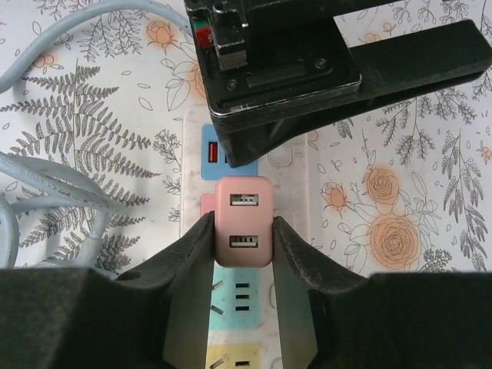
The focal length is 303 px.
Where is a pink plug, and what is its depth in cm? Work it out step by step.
Pixel: (243, 207)
Edges: (243, 176), (243, 266)
Span in pixels = 266 - 176 = 90 px
Actual span ~ 3.8 cm
Distance = focal length * actual span / span in pixels = 303 * 3.8 / 90 = 12.8 cm
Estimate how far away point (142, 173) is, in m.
0.204
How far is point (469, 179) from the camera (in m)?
0.238
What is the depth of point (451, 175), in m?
0.236
